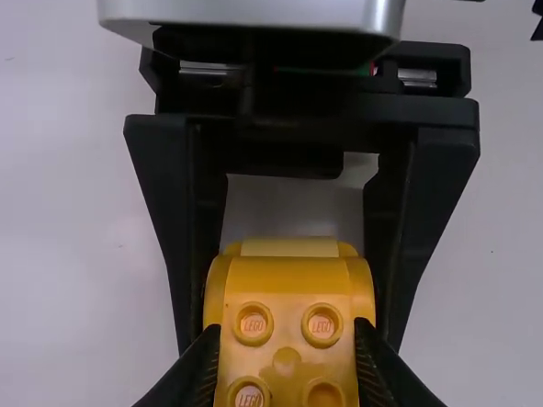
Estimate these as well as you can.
From the camera's viewpoint, is pixel column 523, row 209 closer in than pixel column 461, row 33?
a: Yes b: No
=> a
From the camera's viewpoint, is pixel column 145, row 95 closer in than pixel column 469, row 316?
a: Yes b: No
=> b
From the camera's viewpoint, is pixel column 389, row 203 closer in than pixel column 256, row 343?
a: No b: Yes
=> a
What's the 3D distance pixel column 461, row 33 to pixel column 256, row 343?
a: 9.1 inches b: 18.3 inches c: 4.6 inches
=> a
In three-dimensional space, how far apart are pixel column 407, row 289 and pixel column 523, row 209?
a: 36.1 inches b: 16.8 inches c: 7.9 inches d: 3.7 inches
=> d
how far between pixel column 469, row 316 and pixel column 389, row 203
a: 2.5 inches b: 1.4 inches
=> a
